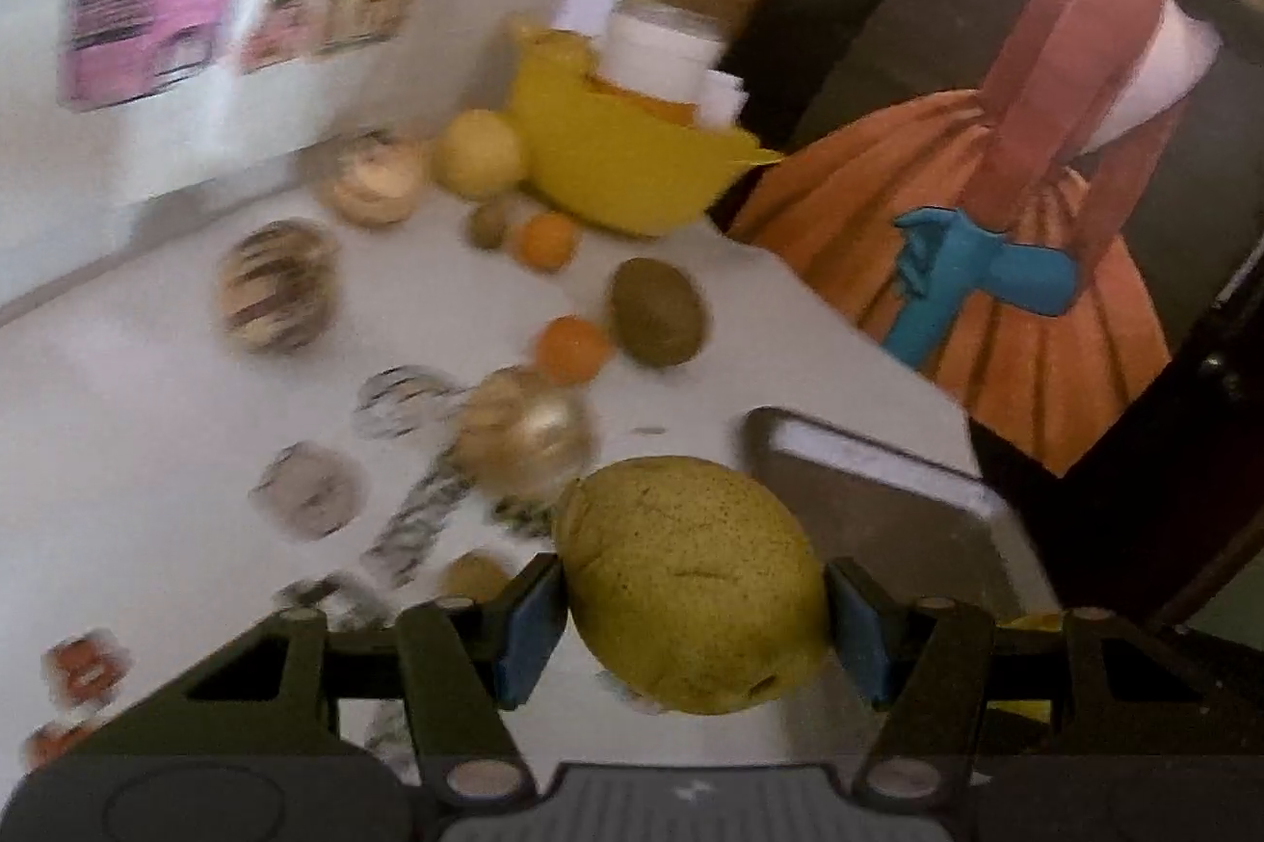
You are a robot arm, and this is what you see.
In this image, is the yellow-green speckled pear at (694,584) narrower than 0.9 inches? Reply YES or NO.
NO
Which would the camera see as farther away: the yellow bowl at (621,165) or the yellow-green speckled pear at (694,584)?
The yellow bowl
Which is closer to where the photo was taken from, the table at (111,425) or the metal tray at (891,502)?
The table
